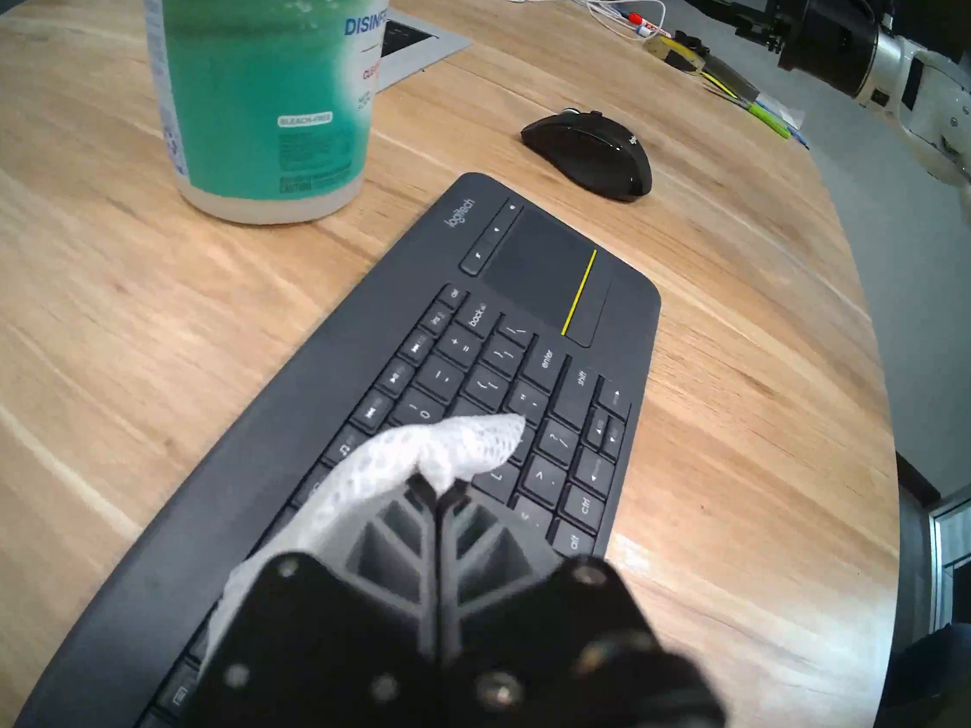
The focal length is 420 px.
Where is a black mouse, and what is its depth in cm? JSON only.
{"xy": [590, 146], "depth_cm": 28.6}
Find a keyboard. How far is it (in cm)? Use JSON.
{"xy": [479, 349], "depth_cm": 17.8}
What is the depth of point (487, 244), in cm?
21.2
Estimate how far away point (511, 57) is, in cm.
42.4
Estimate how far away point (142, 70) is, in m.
0.266
